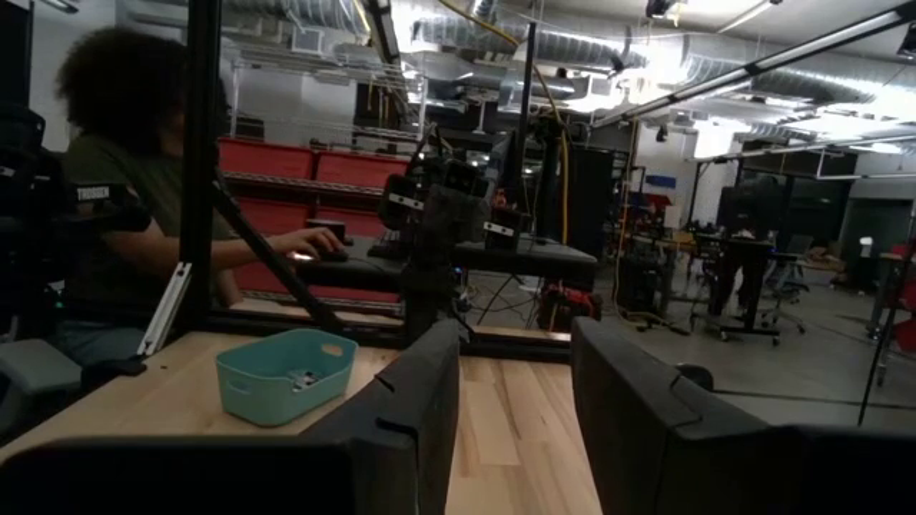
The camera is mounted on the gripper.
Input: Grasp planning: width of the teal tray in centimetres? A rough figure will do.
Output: roughly 16 cm
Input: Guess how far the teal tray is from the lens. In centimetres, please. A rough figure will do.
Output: roughly 46 cm
